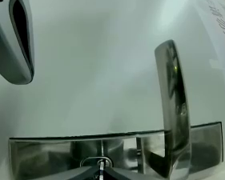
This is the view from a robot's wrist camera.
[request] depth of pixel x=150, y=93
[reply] 16.8 centimeters.
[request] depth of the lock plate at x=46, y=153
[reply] 12.5 centimeters.
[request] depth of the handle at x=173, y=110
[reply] 9.8 centimeters.
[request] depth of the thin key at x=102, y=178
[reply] 8.5 centimeters.
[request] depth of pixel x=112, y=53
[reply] 18.3 centimeters.
